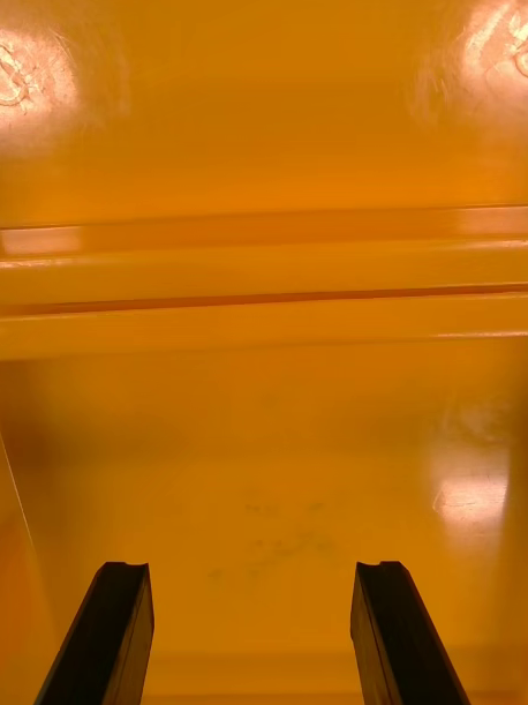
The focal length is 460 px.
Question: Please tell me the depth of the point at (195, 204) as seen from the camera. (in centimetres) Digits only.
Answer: 19

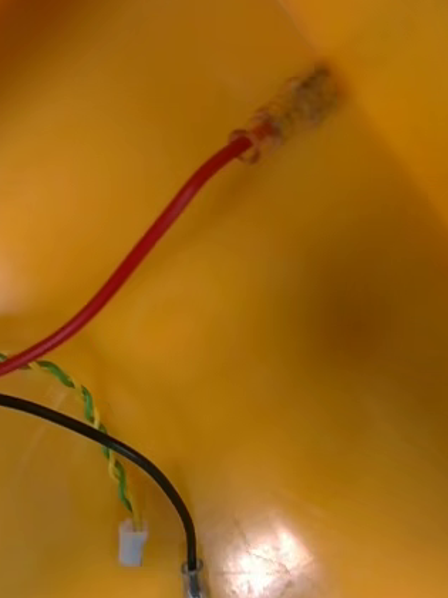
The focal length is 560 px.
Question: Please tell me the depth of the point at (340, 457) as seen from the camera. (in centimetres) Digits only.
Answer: 11

